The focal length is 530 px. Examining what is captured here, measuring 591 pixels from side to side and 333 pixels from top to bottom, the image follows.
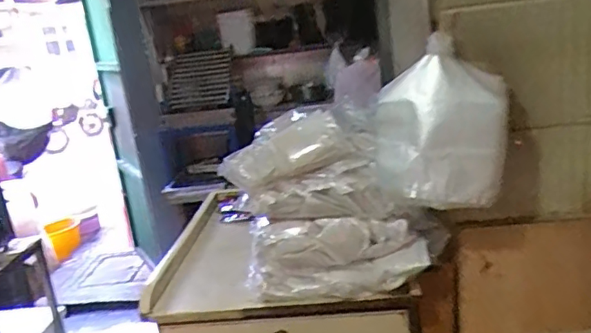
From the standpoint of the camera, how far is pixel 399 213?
3.002 feet

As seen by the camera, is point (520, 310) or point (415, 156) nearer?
point (415, 156)

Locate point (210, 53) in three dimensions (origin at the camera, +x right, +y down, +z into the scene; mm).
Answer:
(-393, -521, 2443)

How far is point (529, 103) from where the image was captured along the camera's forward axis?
2.812 feet

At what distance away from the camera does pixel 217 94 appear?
8.386 ft

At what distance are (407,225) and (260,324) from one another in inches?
12.42

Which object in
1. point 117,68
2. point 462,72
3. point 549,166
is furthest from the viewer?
point 117,68

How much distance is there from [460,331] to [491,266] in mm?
138

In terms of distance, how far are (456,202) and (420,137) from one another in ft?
0.374

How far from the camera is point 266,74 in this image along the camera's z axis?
8.581 feet

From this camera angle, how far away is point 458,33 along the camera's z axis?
81.5 centimetres

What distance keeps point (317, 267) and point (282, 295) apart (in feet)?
0.268

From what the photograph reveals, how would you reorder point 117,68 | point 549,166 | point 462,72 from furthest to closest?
point 117,68 → point 549,166 → point 462,72

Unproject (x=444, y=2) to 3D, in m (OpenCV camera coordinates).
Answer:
(0.224, -0.246, 0.796)

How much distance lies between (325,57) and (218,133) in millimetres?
666

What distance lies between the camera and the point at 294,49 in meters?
2.548

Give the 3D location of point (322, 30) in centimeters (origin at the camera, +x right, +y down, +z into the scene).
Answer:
(11.8, -60.6, 235.2)

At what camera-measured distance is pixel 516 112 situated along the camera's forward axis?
860 mm

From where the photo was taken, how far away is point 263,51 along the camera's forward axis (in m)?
2.571

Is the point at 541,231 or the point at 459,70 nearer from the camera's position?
the point at 459,70

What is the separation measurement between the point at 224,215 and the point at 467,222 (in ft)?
2.165

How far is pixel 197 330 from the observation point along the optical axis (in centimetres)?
95.2
